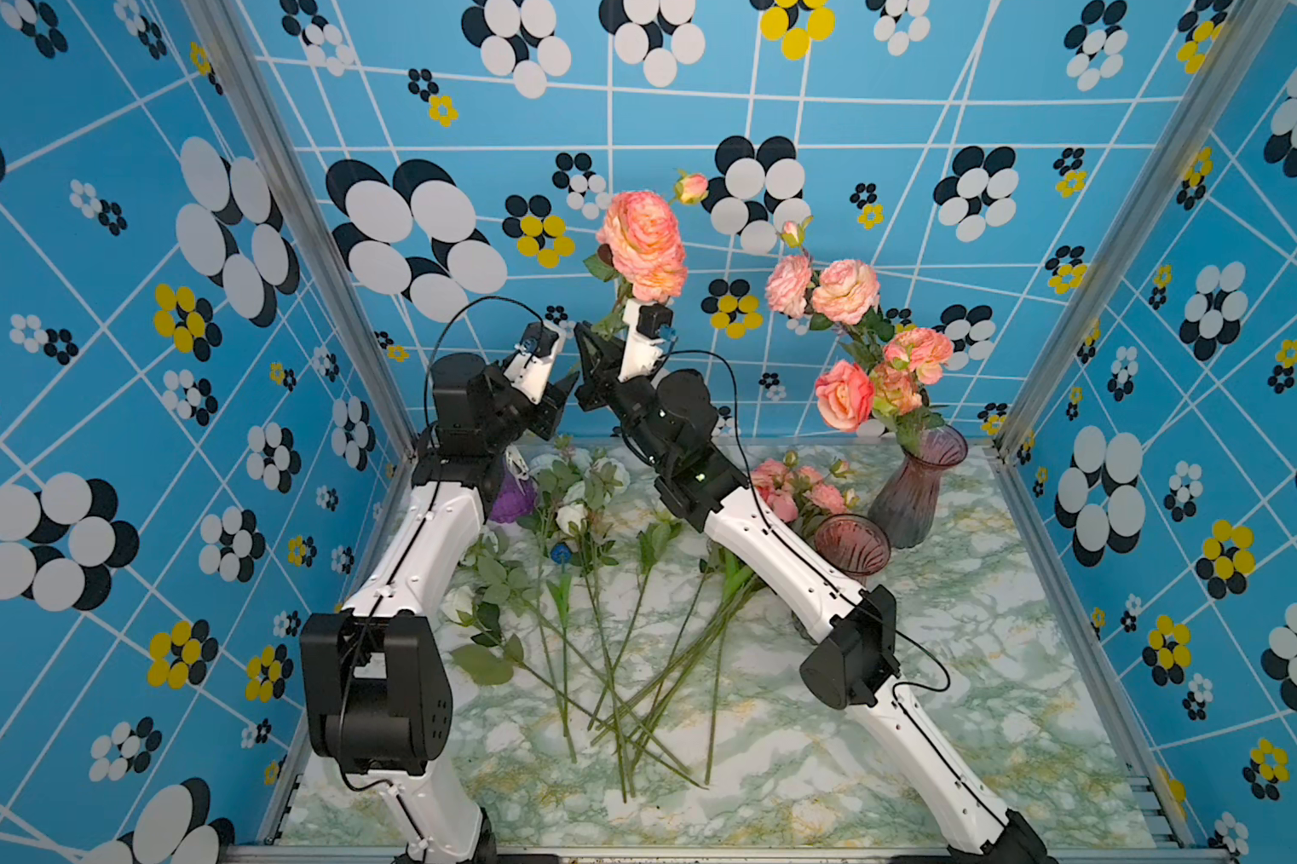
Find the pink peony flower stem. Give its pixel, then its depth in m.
(838, 294), 0.749 m
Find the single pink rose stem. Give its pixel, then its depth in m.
(845, 394), 0.683 m
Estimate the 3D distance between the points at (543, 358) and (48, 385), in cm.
43.9
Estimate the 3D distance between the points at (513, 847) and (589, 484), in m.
0.554
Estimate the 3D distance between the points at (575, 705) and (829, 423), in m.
0.525
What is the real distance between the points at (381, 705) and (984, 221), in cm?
100.5
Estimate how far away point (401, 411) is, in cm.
120.2
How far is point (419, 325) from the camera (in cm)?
106.7
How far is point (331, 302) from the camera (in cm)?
99.0
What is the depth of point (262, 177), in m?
0.837
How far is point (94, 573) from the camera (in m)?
0.599
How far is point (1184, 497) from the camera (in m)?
0.844
